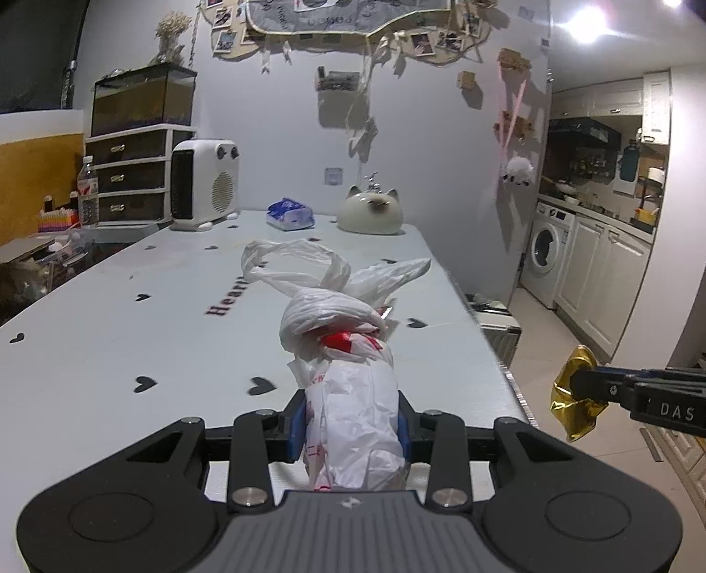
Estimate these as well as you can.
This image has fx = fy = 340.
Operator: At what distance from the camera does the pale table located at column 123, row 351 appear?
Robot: 30.9 cm.
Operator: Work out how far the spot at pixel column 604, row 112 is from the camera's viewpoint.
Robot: 178.4 cm.
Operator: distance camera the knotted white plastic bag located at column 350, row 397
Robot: 12.4 cm.
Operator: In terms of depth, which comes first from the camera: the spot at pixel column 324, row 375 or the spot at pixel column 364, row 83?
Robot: The spot at pixel column 324, row 375.
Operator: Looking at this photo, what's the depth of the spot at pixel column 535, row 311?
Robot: 246.7 cm.
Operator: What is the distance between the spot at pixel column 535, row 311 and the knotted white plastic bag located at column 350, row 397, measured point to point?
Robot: 277.6 cm.
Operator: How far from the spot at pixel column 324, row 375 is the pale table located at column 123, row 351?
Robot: 29.8 cm.
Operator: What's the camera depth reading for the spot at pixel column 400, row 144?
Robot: 98.0 cm.
